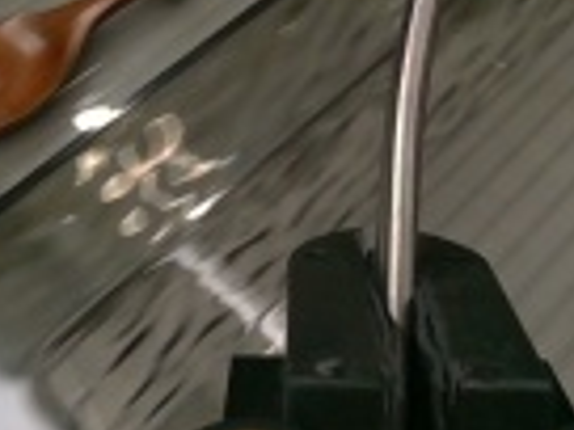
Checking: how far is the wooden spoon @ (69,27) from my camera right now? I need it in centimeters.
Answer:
29.5
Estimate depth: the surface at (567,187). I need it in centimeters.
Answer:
28.2
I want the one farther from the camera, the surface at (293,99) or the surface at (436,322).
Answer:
surface at (293,99)
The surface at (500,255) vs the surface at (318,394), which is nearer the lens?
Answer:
surface at (318,394)
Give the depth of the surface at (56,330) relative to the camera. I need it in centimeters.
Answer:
24.3
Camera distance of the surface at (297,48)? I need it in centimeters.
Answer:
24.2
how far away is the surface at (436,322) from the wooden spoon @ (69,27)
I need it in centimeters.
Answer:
23.6
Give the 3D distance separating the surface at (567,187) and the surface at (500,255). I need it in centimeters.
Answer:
3.3
